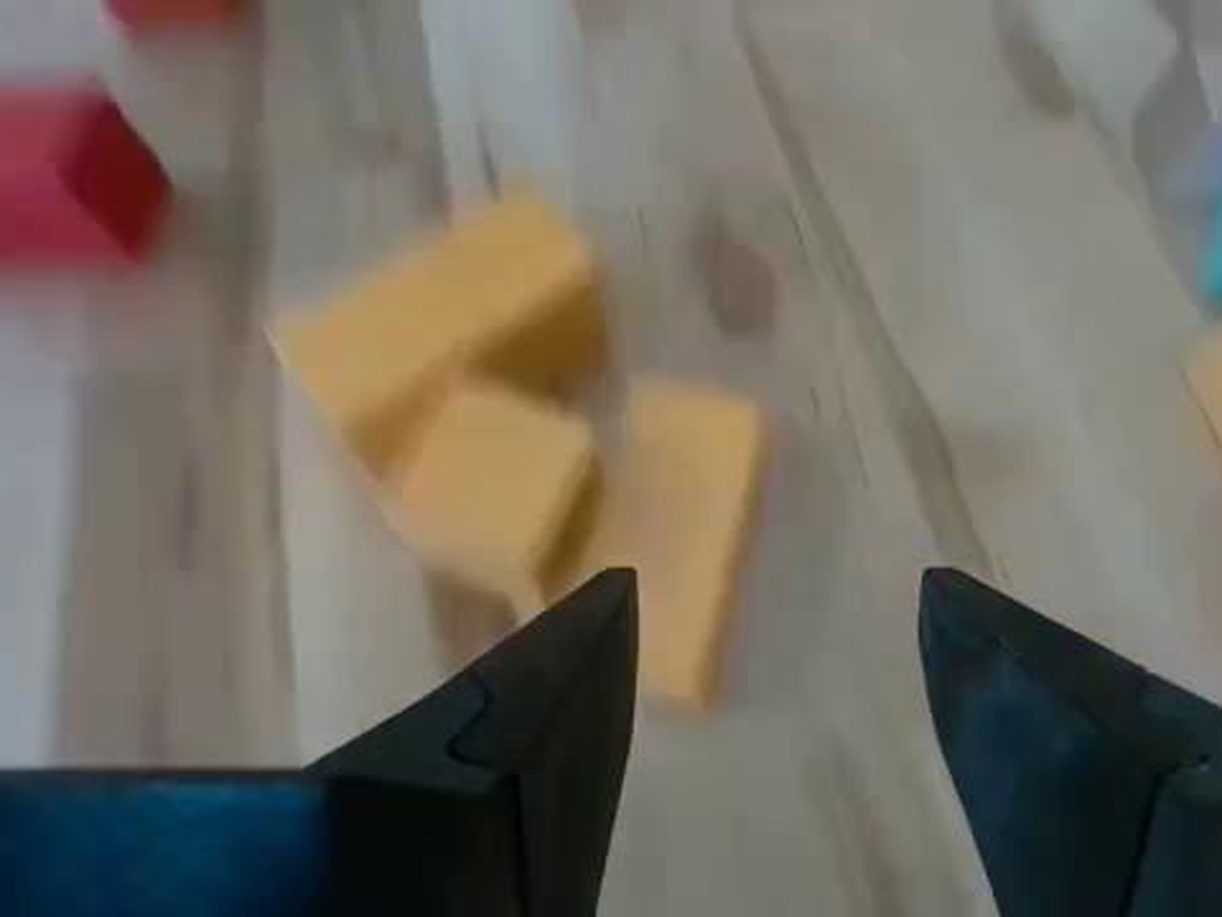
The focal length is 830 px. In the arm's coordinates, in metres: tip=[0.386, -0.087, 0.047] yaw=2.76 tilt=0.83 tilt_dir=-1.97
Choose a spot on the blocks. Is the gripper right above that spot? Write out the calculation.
Blocks: pixel (533, 459)
Spot straight below the gripper: (760, 700)
Offset right in the picture ≈ -0.042 m
Offset up in the picture ≈ 0.035 m
Picture right, in the arm's axes = (cos(yaw), sin(yaw)) = (cos(2.76), sin(2.76)) = (-0.928, 0.372)
Picture up, in the arm's axes = (-sin(yaw), cos(yaw)) = (-0.372, -0.928)
Move = offset right * picture right + offset up * picture up = -0.042 * (-0.928, 0.372) + 0.035 * (-0.372, -0.928) = (0.026, -0.048) m
Goal = tip + move = (0.386, -0.087) + (0.026, -0.048) = (0.412, -0.135) m
Length of the move = sqrt(0.026^2 + (-0.048)^2) = 0.055 m
Lined up (within 0.02 m)? 0.055 >= 0.02, so no
